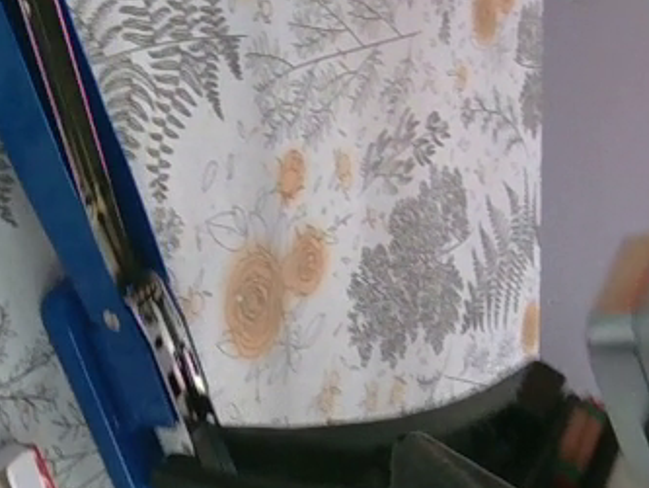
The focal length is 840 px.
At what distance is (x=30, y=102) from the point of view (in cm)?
20.6

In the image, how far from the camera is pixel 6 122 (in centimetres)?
21.1

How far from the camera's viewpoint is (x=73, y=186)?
215 mm

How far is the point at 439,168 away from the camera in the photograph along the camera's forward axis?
0.487m

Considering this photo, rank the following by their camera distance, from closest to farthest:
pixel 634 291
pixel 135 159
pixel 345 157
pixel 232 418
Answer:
1. pixel 634 291
2. pixel 135 159
3. pixel 232 418
4. pixel 345 157

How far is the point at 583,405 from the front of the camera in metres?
0.221

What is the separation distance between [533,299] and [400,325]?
0.226m

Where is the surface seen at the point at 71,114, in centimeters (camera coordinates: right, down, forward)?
(-6.5, -3.3, 21.2)

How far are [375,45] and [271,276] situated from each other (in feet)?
0.432

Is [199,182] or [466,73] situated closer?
[199,182]

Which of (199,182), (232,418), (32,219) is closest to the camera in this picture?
(32,219)

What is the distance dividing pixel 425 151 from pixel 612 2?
0.271 m

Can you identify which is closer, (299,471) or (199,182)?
(299,471)

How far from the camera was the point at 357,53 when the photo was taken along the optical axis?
39.6 centimetres

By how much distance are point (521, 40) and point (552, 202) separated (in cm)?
15.0

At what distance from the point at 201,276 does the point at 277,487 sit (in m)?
0.095

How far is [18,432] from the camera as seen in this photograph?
0.748 feet

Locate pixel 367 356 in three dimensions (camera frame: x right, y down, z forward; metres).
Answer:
(0.020, 0.056, 0.419)

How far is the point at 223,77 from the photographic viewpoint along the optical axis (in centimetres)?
30.9

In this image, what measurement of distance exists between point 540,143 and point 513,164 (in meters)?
0.058

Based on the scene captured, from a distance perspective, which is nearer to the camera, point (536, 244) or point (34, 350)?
point (34, 350)

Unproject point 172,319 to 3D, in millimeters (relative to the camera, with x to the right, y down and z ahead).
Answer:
(-45, 22, 242)

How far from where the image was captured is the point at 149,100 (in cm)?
27.5
